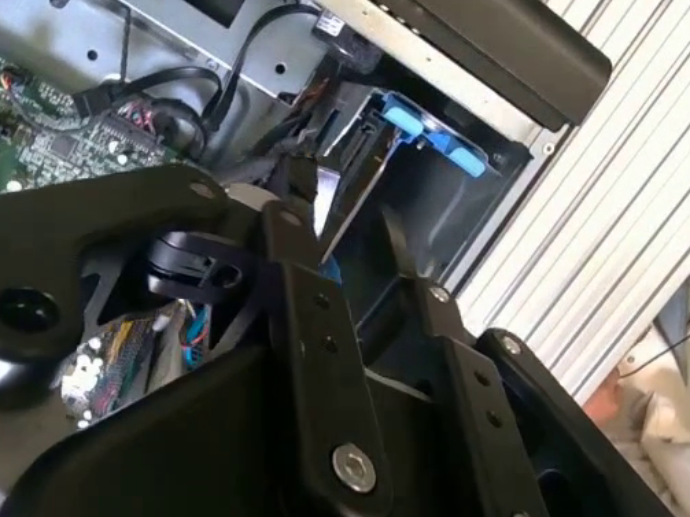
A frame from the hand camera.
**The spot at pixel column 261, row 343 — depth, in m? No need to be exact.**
0.09 meters

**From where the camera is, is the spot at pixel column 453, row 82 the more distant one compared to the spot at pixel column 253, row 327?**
yes

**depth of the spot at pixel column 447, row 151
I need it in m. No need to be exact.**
0.22 meters

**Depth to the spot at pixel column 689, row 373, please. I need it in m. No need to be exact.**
0.86 meters

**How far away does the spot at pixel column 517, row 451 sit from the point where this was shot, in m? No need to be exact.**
0.08 meters

